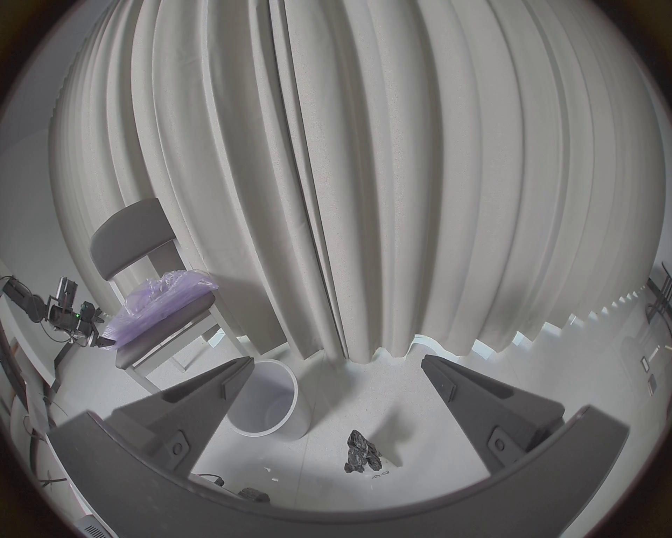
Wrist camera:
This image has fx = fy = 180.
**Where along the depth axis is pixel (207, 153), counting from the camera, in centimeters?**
About 39.0 centimeters.

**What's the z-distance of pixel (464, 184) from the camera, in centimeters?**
About 35.6 centimeters.

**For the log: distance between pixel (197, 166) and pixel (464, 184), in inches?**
About 28.0 inches.

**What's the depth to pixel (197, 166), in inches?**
About 15.4 inches.

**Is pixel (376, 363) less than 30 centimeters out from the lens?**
No.

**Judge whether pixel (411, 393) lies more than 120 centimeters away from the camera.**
No.

